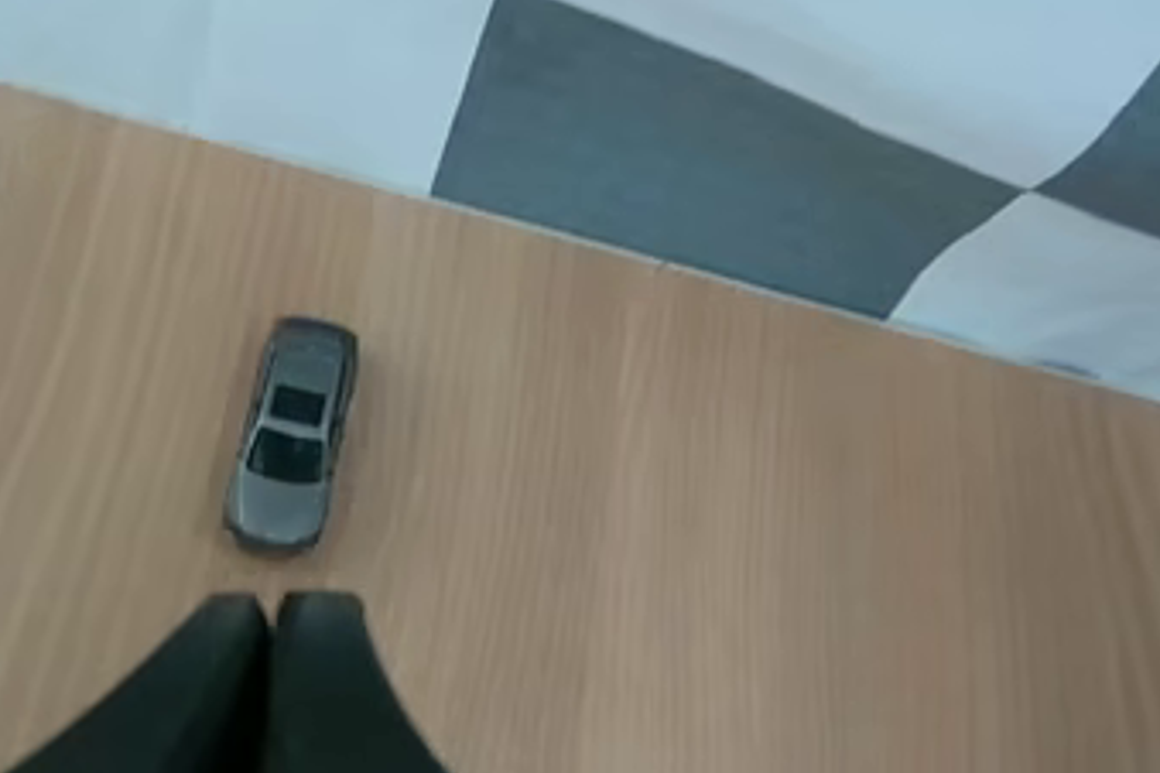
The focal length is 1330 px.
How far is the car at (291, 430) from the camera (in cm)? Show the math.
Physical size ≈ 6.4 cm
Edge pixels: (267, 552), (314, 320)
Apparent size = √((314 - 267)² + (552 - 320)²) = 237 px
Distance from the camera = focal length × physical size / apparent size = 1330 × 6.4 / 237 = 35.9 cm
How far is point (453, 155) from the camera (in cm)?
40.8
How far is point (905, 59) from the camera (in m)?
0.345
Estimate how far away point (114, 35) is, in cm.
39.0
